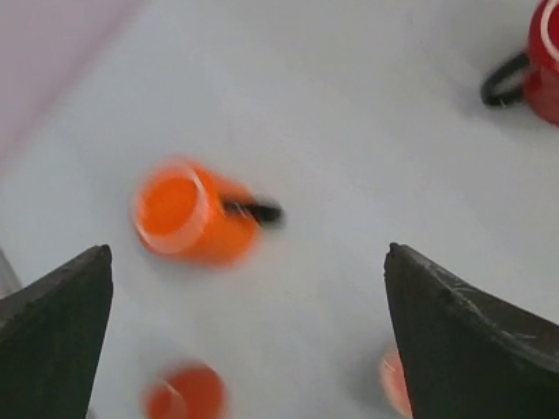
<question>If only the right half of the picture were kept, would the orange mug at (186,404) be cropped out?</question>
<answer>yes</answer>
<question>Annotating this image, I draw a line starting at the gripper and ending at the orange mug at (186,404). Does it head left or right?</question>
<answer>left</answer>
